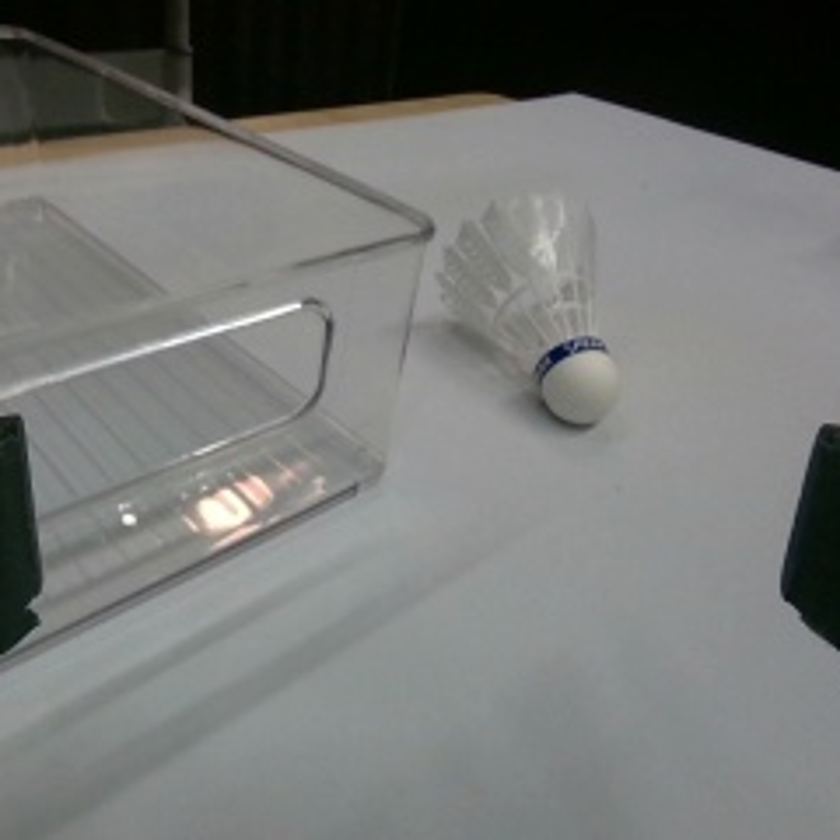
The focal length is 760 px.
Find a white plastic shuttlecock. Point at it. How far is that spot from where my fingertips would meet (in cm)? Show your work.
Where the fingertips would meet: pixel (404, 471), depth ≈ 11.4 cm
White plastic shuttlecock: pixel (516, 278), depth ≈ 27.0 cm
Ahead = object depth - fingertip depth = 27.0 - 11.4 = 15.6 cm
Right of the fingertips ≈ 5.3 cm
Down from the fingertips ≈ -5.8 cm
Distance = √(ahead² + right² + down²) = √(15.6² + 5.3² + (-5.8)²) = 17.5 cm
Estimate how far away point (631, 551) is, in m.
0.214
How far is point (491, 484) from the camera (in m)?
0.232
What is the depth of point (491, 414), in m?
0.262
